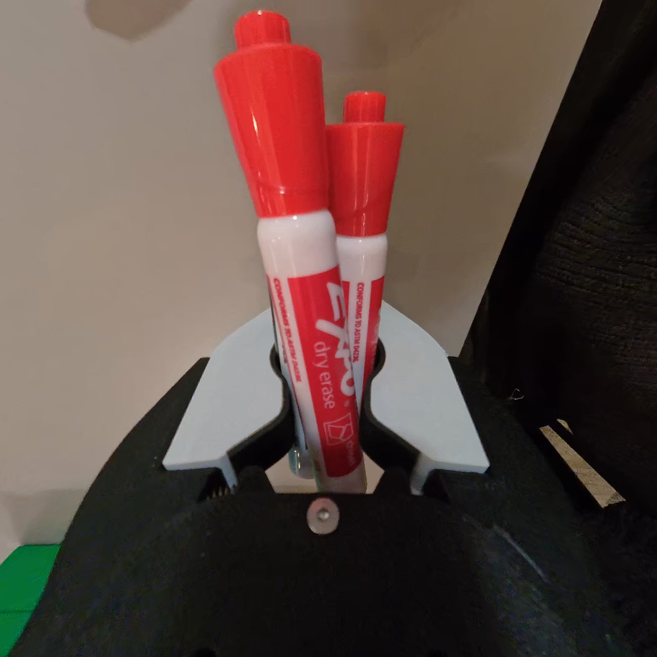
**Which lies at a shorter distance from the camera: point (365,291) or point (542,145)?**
Point (365,291).

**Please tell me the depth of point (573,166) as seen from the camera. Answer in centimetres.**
Roughly 16 centimeters.

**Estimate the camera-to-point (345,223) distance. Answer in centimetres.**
Roughly 7 centimeters.

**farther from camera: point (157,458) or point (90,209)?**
Point (90,209).

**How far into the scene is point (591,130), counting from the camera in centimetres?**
Roughly 15 centimeters.

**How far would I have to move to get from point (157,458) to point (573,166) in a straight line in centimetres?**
Roughly 24 centimeters.

